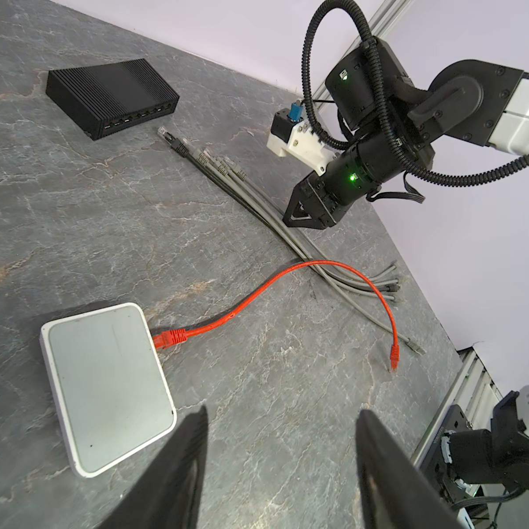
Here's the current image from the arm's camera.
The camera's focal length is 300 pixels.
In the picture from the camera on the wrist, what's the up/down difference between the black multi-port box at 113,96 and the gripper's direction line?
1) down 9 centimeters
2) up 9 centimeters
2)
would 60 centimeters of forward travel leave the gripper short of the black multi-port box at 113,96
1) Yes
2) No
2)
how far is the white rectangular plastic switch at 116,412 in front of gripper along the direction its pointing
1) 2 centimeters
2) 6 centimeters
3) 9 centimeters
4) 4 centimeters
3)
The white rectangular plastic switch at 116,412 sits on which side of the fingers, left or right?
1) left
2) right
1)
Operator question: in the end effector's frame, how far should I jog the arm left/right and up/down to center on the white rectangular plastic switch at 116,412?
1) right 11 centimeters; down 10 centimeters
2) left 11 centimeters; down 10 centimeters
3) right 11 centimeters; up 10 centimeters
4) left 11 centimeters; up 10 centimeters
2)
